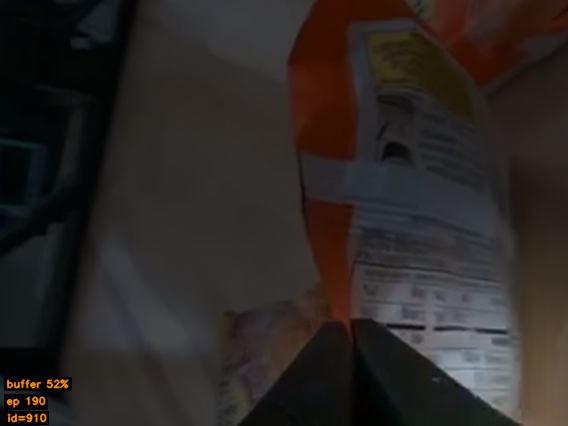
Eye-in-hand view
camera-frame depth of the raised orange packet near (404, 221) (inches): 5.0
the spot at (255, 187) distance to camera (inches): 14.7
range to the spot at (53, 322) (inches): 28.6
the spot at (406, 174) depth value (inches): 5.1
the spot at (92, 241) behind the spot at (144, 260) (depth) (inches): 6.4
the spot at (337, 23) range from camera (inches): 5.0
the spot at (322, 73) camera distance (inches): 4.9
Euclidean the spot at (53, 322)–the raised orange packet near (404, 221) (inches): 27.0
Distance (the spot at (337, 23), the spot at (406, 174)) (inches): 1.4
